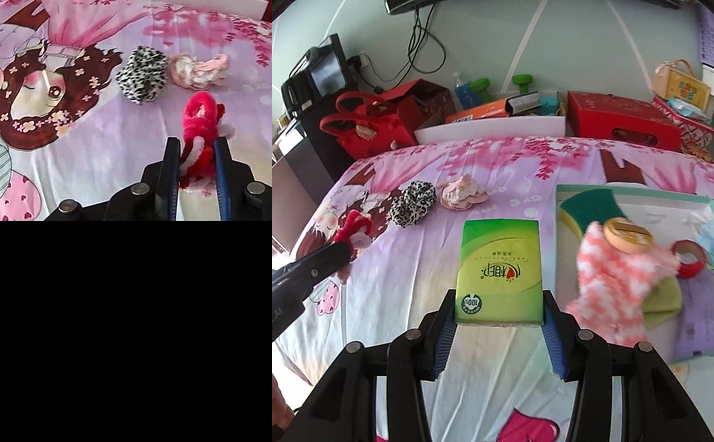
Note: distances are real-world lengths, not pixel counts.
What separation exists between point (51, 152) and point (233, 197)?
220 millimetres

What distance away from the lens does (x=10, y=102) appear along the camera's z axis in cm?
29.0

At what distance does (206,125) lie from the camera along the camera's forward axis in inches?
4.83

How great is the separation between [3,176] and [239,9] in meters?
0.547

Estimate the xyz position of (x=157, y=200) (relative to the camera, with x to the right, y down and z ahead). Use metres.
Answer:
(0.006, 0.031, 0.076)

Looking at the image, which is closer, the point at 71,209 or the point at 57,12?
the point at 71,209

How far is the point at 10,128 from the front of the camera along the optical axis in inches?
10.51

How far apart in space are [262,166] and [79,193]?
20.3 cm

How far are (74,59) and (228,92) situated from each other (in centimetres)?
23.3

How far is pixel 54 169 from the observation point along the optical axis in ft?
0.783

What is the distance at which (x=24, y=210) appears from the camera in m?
0.210

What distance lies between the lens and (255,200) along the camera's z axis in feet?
0.213

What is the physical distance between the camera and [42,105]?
11.43 inches

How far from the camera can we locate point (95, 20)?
409 millimetres

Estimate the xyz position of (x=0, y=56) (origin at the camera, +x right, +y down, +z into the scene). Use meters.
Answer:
(-0.224, -0.075, 0.325)

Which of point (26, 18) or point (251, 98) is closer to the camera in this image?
point (251, 98)

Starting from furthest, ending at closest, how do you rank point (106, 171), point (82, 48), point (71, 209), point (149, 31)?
point (149, 31) → point (82, 48) → point (106, 171) → point (71, 209)

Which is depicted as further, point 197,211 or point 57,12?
point 57,12

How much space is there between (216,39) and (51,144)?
319 millimetres

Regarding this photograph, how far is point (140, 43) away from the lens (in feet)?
1.211

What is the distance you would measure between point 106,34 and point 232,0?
300 mm

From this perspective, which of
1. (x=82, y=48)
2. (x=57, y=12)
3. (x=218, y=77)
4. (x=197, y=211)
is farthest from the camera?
(x=57, y=12)

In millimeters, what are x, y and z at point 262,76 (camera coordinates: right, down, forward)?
(200, -53, 331)
